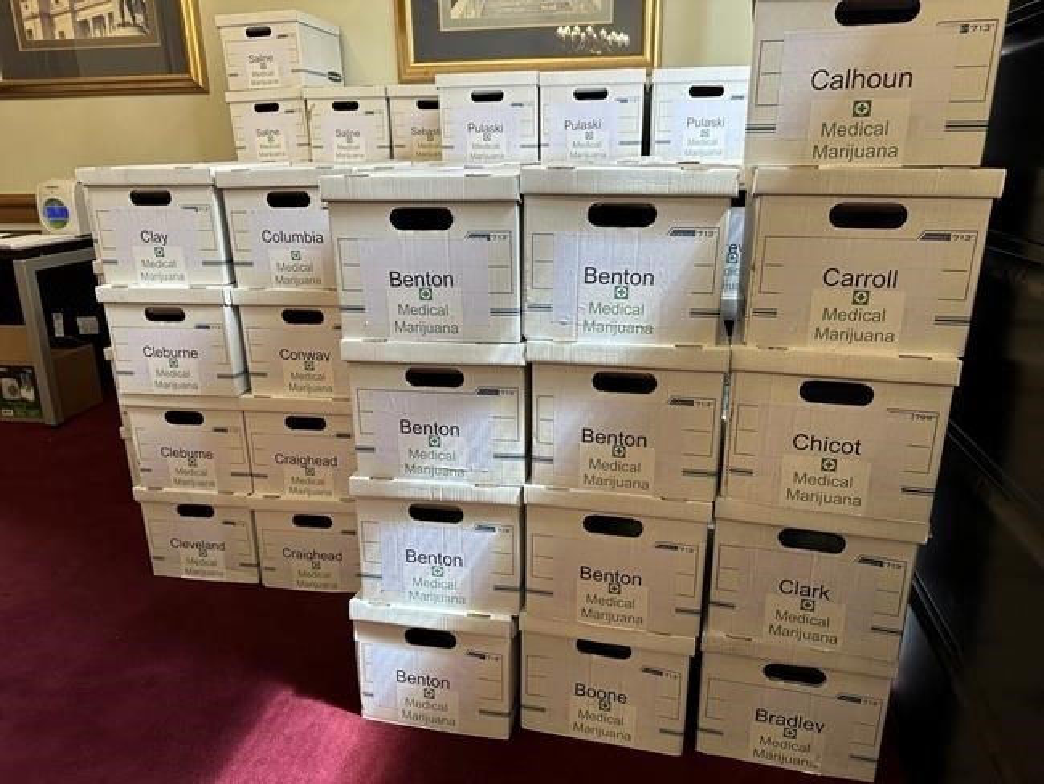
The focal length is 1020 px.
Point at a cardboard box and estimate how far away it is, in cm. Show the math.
Pixel: (868, 259)
Opposite edges: (752, 275), (983, 240)
Span in the image = sqrt((983 - 752)^2 + (275 - 240)^2) = 234 px
Actual span ≈ 30.8 cm
Distance = focal length * actual span / span in the image = 1020 * 30.8 / 234 = 134.3 cm
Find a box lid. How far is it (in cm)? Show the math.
Pixel: (879, 183)
Opposite edges: (754, 180), (1001, 183)
Span in the image = sqrt((1001 - 754)^2 + (183 - 180)^2) = 247 px
Actual span ≈ 31.7 cm
Distance = focal length * actual span / span in the image = 1020 * 31.7 / 247 = 130.9 cm
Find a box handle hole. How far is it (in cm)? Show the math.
Pixel: (868, 216)
Opposite edges: (831, 216), (908, 216)
Span in the image = 908 - 831 = 77 px
Actual span ≈ 10.7 cm
Distance = focal length * actual span / span in the image = 1020 * 10.7 / 77 = 141.7 cm
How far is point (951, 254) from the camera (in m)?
1.31
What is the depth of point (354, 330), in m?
1.51
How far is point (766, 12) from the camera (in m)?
1.31
